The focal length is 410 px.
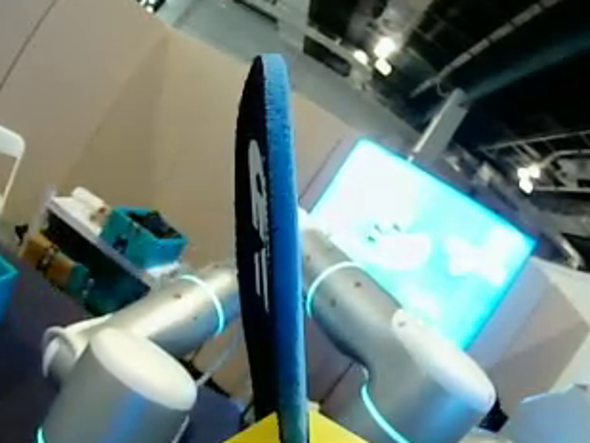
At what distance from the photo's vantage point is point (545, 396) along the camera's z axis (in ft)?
1.549

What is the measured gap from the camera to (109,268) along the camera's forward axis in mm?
1814

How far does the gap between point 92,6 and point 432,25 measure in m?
4.732

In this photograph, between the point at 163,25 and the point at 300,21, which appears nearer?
the point at 163,25

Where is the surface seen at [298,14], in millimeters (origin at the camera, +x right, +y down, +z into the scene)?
(57, -3722, 6570)

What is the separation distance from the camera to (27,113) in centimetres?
211.2

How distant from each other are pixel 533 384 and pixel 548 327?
41.5 cm

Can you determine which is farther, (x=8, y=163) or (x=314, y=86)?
(x=314, y=86)

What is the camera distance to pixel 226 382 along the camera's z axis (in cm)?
241.3

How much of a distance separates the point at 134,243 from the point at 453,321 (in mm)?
1473

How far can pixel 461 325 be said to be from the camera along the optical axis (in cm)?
165.3

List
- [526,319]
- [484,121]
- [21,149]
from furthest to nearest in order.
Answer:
[484,121]
[526,319]
[21,149]

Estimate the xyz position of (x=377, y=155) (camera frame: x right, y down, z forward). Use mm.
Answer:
(417, -340, 2022)

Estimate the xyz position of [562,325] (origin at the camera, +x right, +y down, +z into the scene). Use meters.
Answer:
(1.829, 0.671, 2.256)

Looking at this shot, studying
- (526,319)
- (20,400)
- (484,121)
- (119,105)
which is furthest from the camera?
(484,121)

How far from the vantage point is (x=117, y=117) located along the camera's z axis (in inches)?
99.59

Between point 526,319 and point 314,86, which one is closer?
point 526,319

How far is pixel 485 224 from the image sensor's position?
167.9 cm

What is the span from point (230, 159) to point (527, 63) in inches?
152.95

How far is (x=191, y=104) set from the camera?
2.469m

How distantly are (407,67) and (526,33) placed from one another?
2.705m

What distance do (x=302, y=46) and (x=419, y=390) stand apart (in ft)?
24.958

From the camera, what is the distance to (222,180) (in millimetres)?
2420
